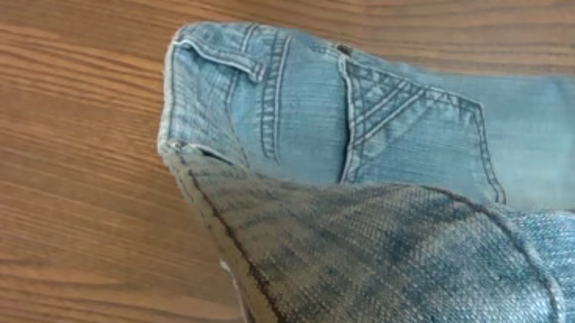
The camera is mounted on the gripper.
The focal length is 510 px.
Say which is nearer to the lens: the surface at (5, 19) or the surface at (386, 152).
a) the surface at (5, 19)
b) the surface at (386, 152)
b
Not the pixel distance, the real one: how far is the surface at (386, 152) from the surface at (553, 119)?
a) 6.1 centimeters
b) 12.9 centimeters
b
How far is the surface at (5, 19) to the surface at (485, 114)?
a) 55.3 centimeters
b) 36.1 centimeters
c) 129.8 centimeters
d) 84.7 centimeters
b
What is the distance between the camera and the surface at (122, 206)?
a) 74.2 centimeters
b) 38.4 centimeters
b
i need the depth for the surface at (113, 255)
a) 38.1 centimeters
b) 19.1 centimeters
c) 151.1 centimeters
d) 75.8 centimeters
a
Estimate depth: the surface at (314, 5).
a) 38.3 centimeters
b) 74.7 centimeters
a
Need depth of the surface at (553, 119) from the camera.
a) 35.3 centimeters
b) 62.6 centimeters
a
